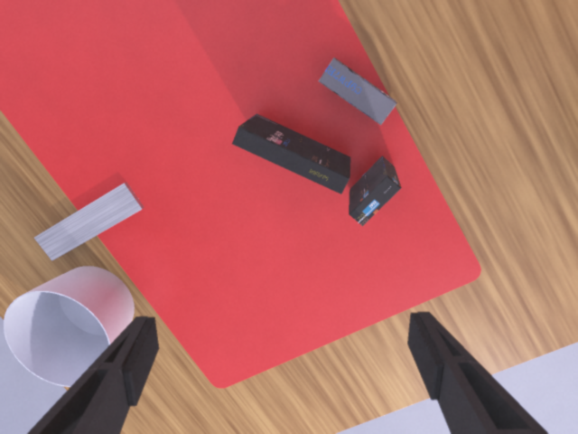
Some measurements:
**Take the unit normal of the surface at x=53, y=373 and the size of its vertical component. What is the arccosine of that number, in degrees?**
83 deg.

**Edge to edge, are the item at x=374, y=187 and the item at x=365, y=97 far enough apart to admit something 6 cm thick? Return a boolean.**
False

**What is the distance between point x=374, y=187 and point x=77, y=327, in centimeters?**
35 cm.

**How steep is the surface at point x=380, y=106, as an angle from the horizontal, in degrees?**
0 deg.

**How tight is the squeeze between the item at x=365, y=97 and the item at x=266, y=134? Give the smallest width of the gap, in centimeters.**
4 cm.

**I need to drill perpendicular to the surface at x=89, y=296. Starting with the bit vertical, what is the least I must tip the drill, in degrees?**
82 deg.

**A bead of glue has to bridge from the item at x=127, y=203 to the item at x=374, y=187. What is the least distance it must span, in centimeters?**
19 cm.

